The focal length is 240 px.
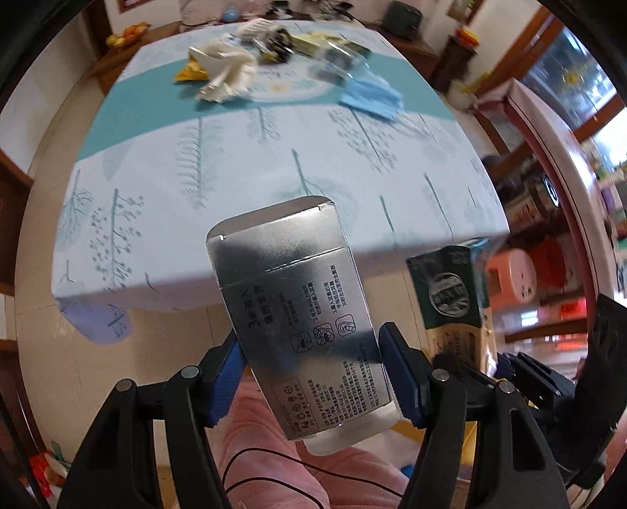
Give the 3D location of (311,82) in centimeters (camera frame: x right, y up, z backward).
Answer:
(-0.2, 28.4, -29.6)

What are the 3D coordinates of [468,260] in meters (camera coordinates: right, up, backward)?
(0.099, 0.003, -0.131)

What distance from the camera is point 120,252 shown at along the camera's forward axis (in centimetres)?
19.5

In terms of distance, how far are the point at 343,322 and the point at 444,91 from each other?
2.278m

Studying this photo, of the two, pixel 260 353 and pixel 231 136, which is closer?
pixel 260 353

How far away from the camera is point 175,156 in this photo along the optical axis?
23.0 centimetres

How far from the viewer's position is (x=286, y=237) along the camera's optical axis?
4.03 inches

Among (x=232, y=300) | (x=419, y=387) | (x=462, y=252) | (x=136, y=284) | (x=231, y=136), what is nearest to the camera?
(x=419, y=387)

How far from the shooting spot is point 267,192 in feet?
0.766

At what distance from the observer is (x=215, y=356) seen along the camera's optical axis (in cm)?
8.5

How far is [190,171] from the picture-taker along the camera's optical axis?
0.228 m

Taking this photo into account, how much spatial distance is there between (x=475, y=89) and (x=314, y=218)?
7.681 ft

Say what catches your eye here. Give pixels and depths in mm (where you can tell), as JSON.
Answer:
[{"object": "table", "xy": [250, 165], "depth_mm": 239}, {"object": "yellow wrapper", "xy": [188, 72]}, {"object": "flat silver box", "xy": [290, 309], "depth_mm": 103}]

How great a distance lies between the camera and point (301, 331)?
4.07 inches

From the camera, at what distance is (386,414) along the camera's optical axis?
0.383 ft

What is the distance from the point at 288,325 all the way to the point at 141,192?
0.240 m

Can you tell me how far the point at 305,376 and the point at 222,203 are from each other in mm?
187

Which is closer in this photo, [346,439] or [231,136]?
[346,439]
